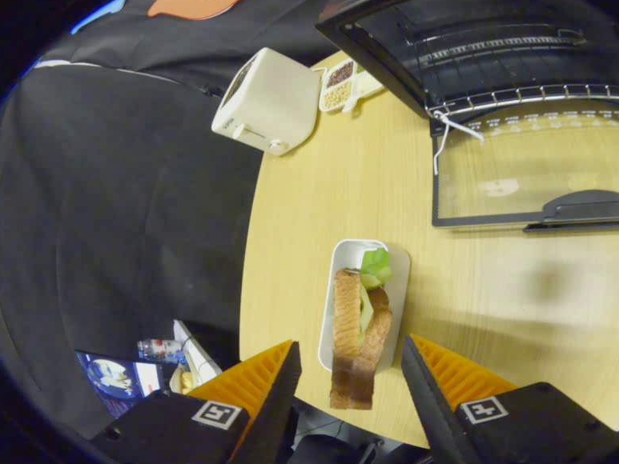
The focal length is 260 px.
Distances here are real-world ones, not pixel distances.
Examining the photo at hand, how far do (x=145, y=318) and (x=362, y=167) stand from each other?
3.465 ft

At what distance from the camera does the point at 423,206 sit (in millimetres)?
254

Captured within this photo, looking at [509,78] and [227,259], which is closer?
[509,78]

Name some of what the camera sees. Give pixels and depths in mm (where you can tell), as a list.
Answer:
- white tray (401, 270): 235 mm
- toaster oven (496, 38)
- white toaster (263, 102): 344 mm
- sandwich (359, 330)
- round wooden table (552, 294): 134 mm

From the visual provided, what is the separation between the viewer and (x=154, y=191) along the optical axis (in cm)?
83.3

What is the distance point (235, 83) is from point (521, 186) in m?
0.463

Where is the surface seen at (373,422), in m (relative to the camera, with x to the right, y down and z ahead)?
(0.064, 0.256, 0.223)

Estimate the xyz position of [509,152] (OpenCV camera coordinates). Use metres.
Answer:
(0.186, -0.094, 0.187)

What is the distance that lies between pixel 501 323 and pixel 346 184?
0.271 m

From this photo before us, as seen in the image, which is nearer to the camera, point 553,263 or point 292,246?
point 553,263

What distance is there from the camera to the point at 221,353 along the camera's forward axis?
107.1 cm

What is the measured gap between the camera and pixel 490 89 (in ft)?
0.552

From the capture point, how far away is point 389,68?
6.83 inches

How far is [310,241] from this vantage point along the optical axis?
0.381 metres

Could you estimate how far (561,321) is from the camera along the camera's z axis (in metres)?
0.120

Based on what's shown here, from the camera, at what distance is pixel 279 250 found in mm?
436

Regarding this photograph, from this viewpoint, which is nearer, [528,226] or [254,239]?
[528,226]

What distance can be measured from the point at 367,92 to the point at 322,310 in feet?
1.192
